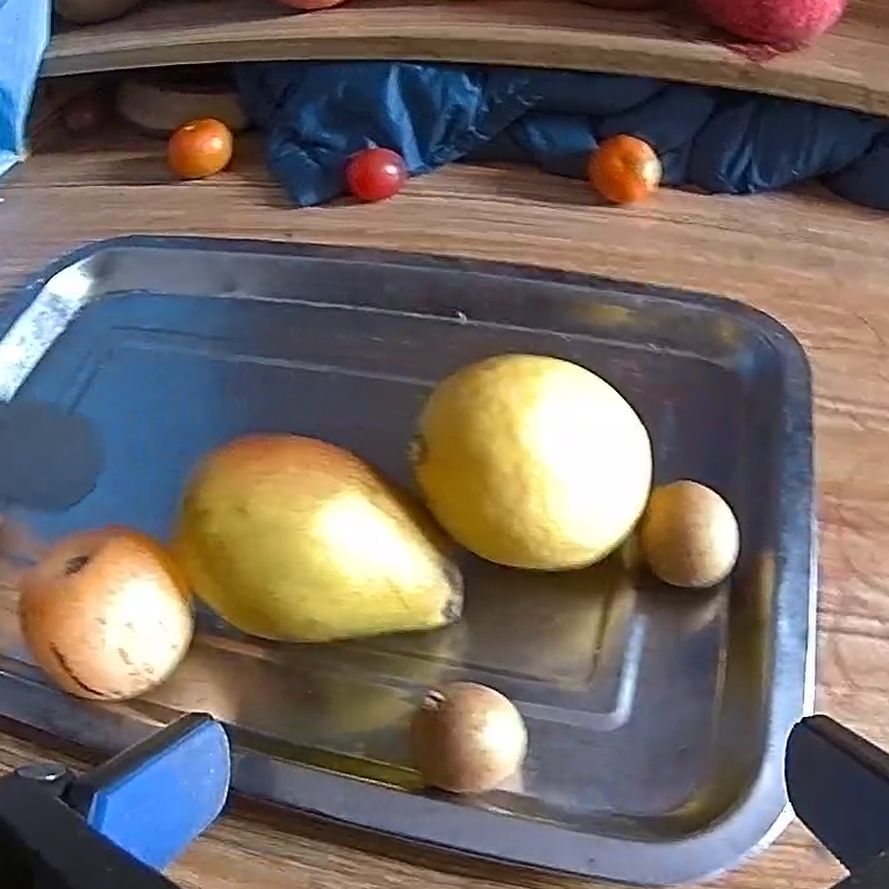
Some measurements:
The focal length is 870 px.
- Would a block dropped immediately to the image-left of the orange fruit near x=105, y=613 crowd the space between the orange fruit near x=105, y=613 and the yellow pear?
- No
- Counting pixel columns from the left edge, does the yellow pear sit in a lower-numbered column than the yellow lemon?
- Yes
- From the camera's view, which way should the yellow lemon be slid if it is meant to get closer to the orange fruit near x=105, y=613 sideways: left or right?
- Left
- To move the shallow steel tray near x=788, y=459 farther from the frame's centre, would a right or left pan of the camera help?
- Left
